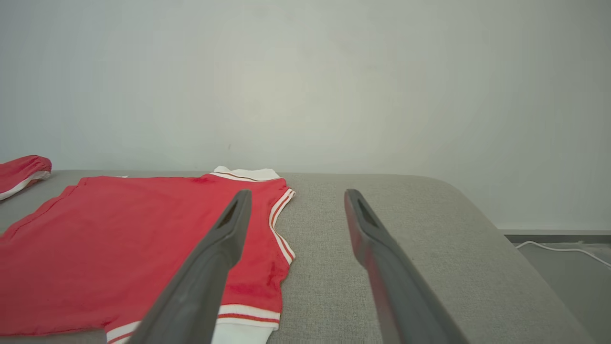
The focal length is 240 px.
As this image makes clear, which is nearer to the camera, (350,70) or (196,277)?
(196,277)

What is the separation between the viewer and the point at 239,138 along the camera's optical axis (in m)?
0.644

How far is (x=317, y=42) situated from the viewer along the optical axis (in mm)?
529

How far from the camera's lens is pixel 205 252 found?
7.6 centimetres

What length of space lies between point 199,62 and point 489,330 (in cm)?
69.3

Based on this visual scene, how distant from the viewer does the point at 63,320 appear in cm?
21.9

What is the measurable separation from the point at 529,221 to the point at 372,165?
540mm

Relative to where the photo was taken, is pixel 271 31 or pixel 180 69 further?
pixel 180 69

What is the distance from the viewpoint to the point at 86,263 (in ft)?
0.908

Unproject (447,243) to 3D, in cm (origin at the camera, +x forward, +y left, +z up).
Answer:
(31.2, -19.4, -9.8)

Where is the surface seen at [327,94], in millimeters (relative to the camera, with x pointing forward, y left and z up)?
(577, -57, 188)

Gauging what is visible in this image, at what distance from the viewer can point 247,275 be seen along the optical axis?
249mm

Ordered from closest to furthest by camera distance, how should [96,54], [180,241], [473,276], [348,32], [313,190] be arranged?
[473,276] < [180,241] < [313,190] < [348,32] < [96,54]

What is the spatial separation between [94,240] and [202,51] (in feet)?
1.485

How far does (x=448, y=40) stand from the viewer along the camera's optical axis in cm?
50.8

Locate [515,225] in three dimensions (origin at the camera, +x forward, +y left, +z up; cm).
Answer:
(70.9, -66.1, -17.1)

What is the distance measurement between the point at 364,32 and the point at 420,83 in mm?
178

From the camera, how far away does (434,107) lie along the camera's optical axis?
0.572 m

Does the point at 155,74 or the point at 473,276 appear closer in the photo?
the point at 473,276

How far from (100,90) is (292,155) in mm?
546

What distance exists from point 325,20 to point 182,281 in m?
0.580

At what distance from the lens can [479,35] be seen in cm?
50.0

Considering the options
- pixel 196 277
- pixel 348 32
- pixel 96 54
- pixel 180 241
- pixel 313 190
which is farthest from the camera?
pixel 96 54
